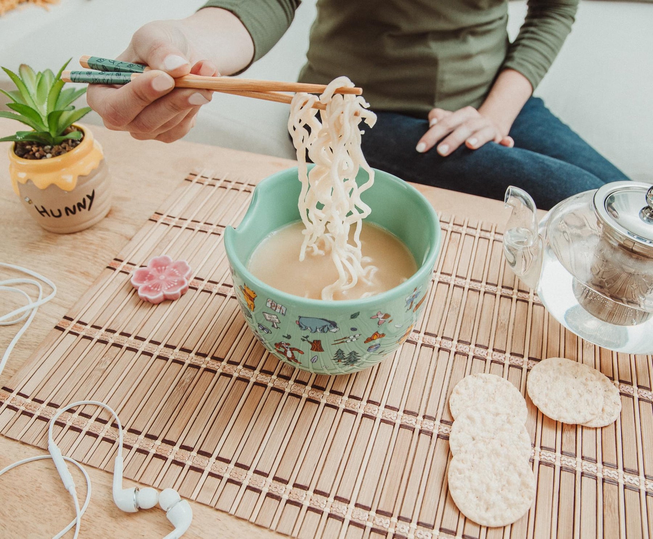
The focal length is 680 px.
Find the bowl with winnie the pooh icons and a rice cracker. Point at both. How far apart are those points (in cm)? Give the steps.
Bowl with winnie the pooh icons: pixel (343, 318), depth ≈ 37.6 cm
Rice cracker: pixel (491, 483), depth ≈ 39.8 cm
Gap in the image plane ≈ 13.1 cm
Depth gap = 39.8 - 37.6 = 2.2 cm
Total distance = √(gap in the image plane² + depth gap²) = √(13.1² + 2.2²) = 13.3 cm
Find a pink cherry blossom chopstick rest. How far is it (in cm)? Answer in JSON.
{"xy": [162, 279], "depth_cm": 50.7}
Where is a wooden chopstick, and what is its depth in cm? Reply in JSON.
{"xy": [210, 81], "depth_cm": 43.0}
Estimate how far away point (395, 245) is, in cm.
47.4
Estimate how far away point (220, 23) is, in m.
0.64
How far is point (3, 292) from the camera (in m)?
0.51
